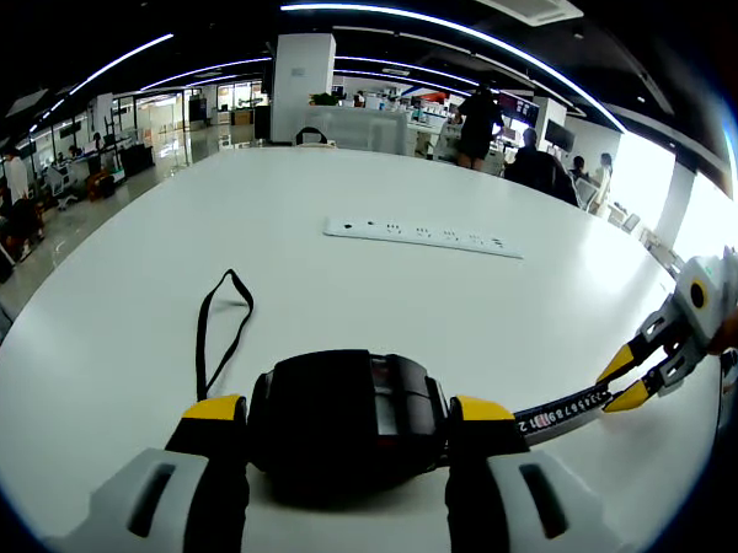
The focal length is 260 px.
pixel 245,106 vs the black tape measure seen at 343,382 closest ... the black tape measure seen at 343,382
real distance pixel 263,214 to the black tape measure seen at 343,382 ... 0.32 m
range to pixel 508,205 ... 0.57 m
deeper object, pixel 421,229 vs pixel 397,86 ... pixel 397,86
